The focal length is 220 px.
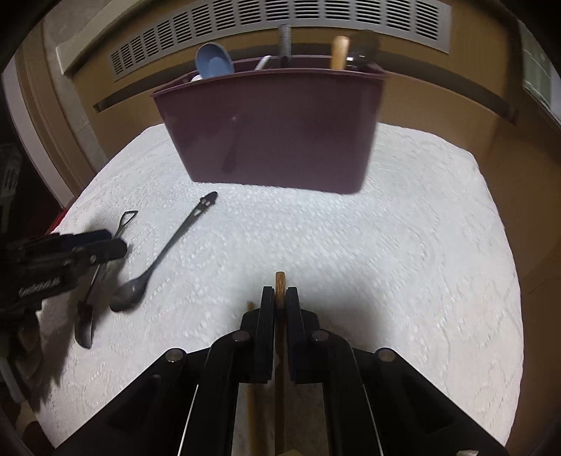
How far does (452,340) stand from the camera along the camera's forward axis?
0.095m

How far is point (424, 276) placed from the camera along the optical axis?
125mm

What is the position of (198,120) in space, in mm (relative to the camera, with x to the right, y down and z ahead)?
(-65, -94, 146)

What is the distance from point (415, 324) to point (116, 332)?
0.213 m

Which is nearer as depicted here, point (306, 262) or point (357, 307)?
point (357, 307)

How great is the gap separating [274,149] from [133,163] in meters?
0.249

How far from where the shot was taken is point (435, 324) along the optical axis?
104 millimetres

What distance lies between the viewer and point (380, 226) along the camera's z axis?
154 millimetres

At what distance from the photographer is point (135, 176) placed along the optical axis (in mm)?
237

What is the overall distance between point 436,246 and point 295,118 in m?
0.143

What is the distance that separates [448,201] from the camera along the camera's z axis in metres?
0.160

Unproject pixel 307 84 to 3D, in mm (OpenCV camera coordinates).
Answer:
(17, -94, 108)

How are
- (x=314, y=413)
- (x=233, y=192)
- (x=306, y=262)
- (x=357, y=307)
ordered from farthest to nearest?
(x=233, y=192) → (x=306, y=262) → (x=357, y=307) → (x=314, y=413)

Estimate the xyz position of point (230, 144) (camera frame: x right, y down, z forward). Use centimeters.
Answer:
(-3.9, -7.6, 16.1)

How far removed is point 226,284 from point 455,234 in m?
0.189

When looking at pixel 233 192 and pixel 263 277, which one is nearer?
pixel 263 277

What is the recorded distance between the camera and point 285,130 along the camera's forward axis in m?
0.141

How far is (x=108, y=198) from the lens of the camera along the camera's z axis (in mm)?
220

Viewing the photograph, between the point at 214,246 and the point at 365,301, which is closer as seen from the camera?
the point at 365,301

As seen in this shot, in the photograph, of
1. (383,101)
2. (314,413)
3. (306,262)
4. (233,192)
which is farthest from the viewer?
(383,101)

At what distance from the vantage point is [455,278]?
119 mm

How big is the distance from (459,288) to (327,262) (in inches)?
4.15

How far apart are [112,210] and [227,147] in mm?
168
